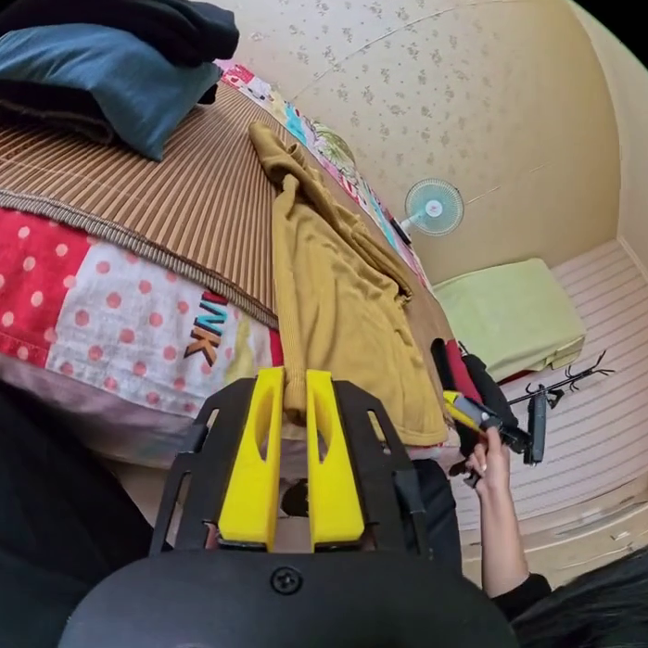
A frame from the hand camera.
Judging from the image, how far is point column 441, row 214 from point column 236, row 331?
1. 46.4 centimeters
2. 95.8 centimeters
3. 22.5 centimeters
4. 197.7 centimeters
4.

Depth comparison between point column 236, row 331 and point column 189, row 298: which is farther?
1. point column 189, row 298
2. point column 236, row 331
2.

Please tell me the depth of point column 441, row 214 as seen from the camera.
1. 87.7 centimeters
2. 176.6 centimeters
2.

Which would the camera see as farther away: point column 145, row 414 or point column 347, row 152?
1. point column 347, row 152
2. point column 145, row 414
1.

